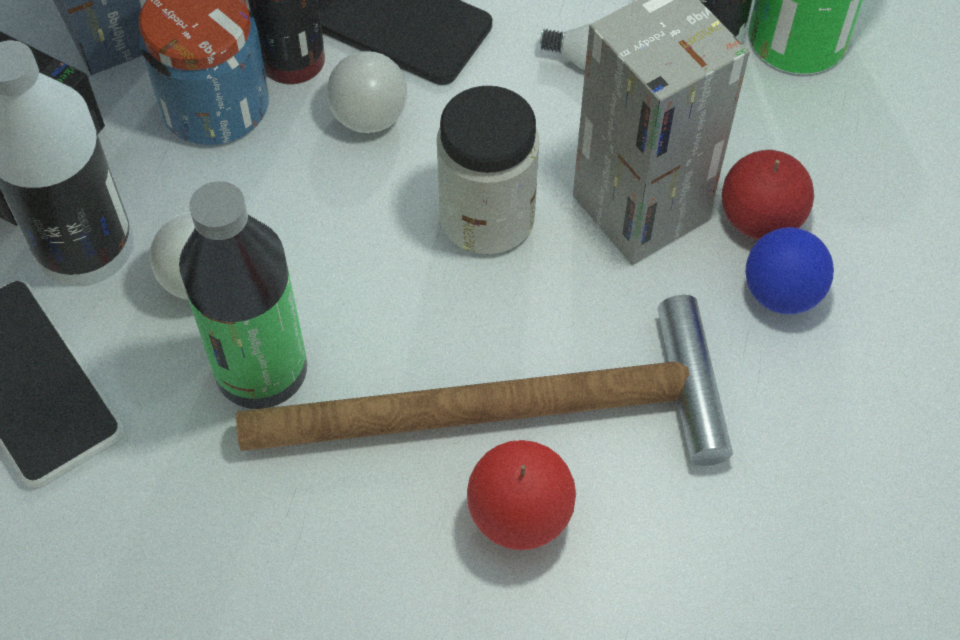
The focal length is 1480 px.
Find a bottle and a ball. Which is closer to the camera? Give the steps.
Bottle: at (242, 300), depth ≈ 83.8 cm
Ball: at (789, 270), depth ≈ 94.3 cm
Compare the depths: 83.8 < 94.3
Closer: bottle
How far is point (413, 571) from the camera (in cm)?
89.7
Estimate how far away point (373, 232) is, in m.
1.02
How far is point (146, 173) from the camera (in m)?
1.04
